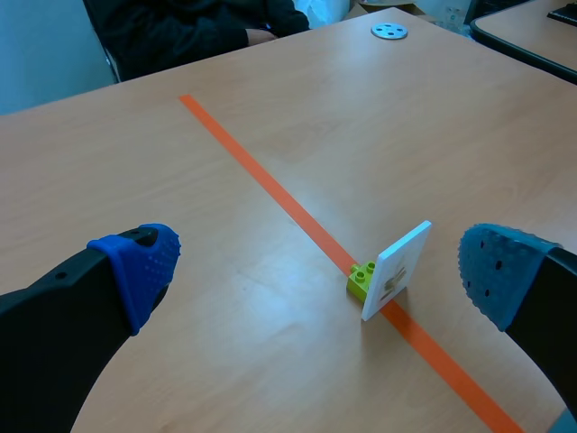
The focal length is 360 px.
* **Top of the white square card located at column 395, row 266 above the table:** 9 cm
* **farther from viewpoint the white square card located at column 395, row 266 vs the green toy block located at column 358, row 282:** The green toy block
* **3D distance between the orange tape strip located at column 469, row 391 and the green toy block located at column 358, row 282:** 12 cm
